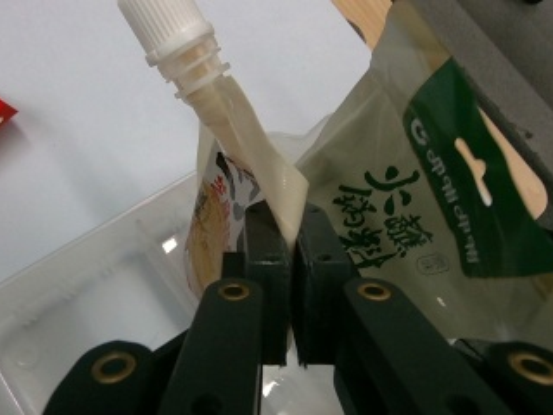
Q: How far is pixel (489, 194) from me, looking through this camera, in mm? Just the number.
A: 127
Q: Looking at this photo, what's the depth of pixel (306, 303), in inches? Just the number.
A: 3.1
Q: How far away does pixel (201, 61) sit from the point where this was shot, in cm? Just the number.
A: 8.7
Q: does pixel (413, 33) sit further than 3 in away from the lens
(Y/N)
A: Y
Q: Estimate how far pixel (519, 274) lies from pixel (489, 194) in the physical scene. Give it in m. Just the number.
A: 0.027
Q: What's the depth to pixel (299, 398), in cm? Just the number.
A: 23.5
